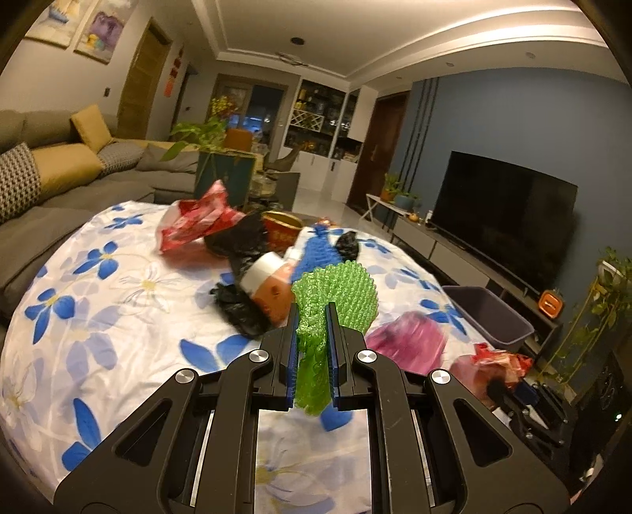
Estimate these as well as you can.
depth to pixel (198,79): 356.6 centimetres.
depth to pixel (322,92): 425.0 centimetres.
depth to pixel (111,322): 17.3 centimetres.
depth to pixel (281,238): 37.8 centimetres.
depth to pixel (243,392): 5.7 centimetres.
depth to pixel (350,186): 455.3 centimetres.
